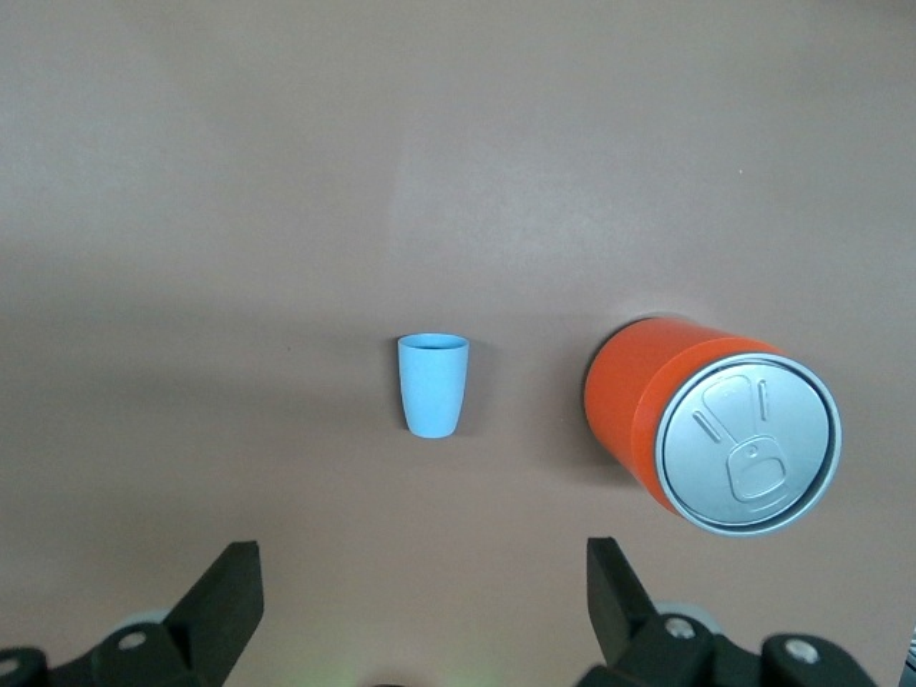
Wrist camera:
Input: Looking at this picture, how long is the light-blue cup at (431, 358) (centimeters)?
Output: About 12.0 cm.
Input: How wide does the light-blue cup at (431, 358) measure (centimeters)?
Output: About 7.0 cm.
